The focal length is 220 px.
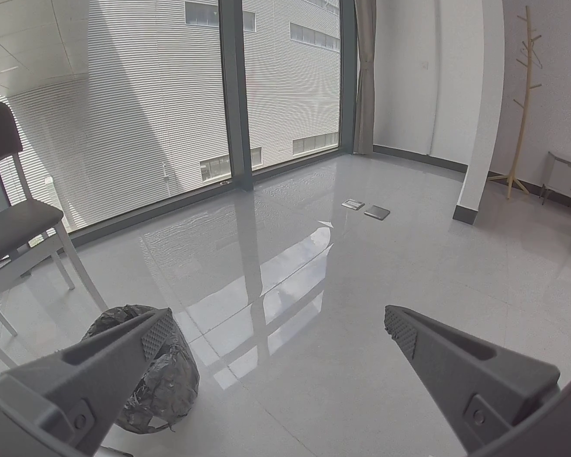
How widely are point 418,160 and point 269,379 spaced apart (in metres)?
2.569

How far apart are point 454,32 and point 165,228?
2.954 m

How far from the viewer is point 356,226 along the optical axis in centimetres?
116.9

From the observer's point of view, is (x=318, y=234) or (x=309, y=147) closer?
(x=318, y=234)

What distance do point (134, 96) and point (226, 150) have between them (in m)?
0.719

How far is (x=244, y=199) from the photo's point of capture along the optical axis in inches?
57.55

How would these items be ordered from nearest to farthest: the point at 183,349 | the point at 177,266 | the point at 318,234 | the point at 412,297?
the point at 183,349, the point at 412,297, the point at 177,266, the point at 318,234

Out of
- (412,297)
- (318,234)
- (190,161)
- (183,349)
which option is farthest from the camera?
(190,161)

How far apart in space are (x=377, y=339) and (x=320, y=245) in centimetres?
50.5

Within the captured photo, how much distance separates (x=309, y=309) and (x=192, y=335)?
1.271 ft

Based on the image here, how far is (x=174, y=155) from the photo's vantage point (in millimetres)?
1268

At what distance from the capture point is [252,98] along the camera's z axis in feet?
4.783

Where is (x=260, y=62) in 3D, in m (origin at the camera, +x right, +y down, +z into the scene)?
(-0.175, -1.205, 1.369)

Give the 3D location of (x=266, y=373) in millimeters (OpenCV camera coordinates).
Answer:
(-48, 392, 554)

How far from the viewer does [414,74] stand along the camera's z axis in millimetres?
1827

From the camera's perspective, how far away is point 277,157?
1.865 m

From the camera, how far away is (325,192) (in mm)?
1559

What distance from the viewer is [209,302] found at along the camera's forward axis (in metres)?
0.764

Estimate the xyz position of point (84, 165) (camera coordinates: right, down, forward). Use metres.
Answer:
(-1.076, -0.302, 0.899)

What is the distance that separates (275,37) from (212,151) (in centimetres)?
103.8

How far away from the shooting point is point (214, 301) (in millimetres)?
767

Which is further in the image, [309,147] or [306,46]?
[309,147]

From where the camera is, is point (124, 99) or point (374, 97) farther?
point (374, 97)
